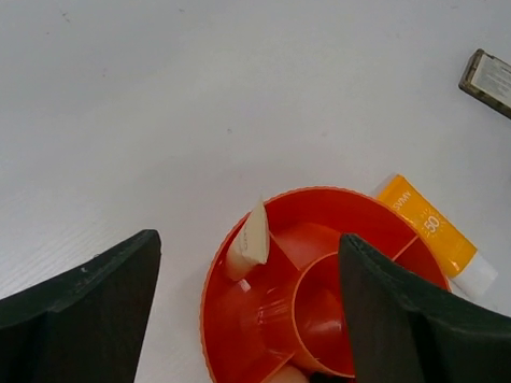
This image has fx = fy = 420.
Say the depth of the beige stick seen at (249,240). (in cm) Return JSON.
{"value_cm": 18.7}
